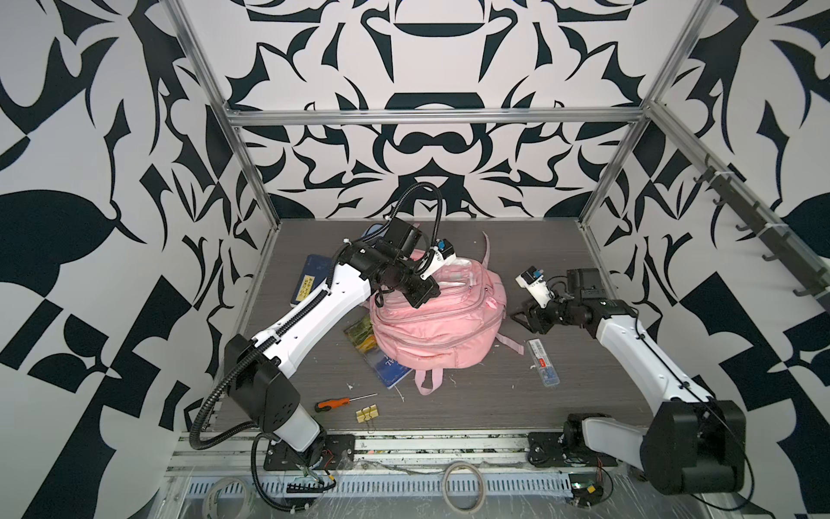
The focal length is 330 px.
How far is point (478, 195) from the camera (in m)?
1.214
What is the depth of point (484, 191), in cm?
119.7
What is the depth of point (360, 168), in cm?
111.2
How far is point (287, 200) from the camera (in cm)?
121.3
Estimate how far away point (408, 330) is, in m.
0.763
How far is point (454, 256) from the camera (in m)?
0.696
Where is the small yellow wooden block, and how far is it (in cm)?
(363, 414), 78.8 cm
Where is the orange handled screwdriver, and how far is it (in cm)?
(322, 406), 79.8 cm
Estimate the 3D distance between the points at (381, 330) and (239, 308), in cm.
55.9
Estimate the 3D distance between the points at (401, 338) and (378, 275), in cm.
26.0
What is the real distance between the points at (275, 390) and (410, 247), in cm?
32.4
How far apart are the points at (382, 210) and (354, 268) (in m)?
0.764
